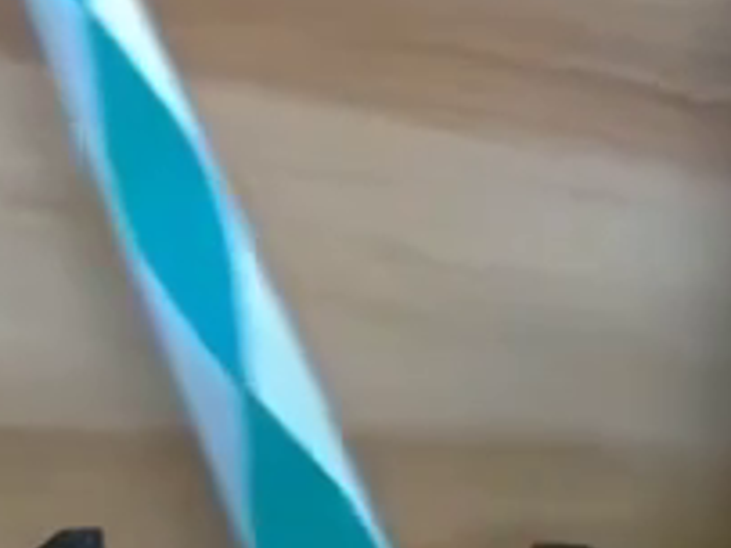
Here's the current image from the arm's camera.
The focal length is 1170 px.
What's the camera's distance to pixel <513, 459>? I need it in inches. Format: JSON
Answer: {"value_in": 4.4}
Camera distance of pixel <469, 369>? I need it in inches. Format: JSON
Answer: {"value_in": 4.4}
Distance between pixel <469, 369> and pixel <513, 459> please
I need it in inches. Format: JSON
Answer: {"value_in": 0.4}
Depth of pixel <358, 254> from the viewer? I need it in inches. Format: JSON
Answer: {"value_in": 4.3}
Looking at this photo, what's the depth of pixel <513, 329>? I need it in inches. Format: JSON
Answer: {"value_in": 4.3}
